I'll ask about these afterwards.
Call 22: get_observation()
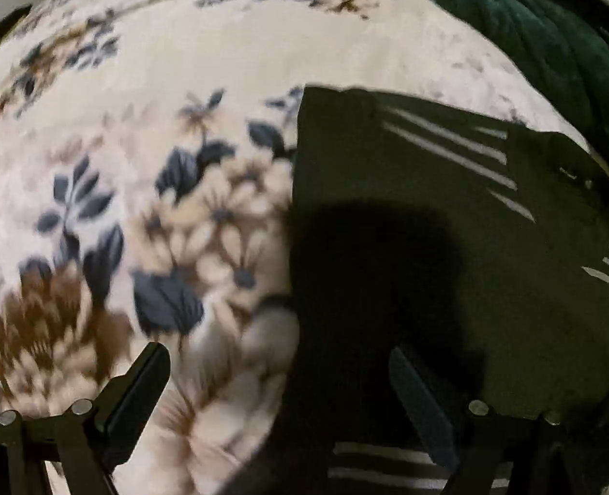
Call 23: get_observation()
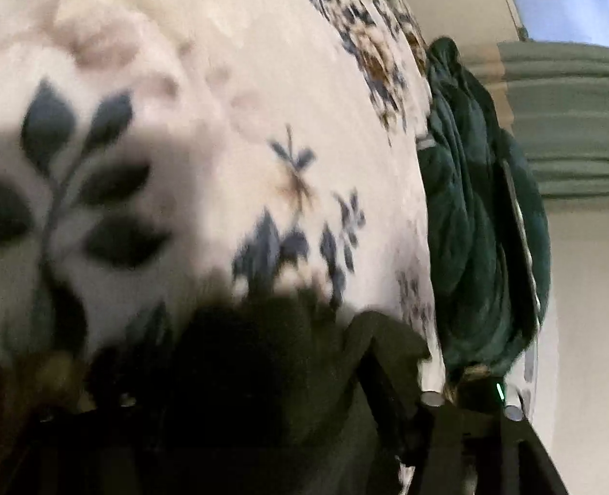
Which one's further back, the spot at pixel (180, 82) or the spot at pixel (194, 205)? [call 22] spot at pixel (180, 82)
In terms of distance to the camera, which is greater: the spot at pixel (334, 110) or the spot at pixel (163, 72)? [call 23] spot at pixel (334, 110)
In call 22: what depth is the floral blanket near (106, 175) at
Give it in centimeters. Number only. 16.9
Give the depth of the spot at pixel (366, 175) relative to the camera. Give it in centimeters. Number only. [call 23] 24.3
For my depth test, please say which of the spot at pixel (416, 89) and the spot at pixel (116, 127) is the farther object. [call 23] spot at pixel (416, 89)
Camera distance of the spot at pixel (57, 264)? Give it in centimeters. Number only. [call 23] 6.0
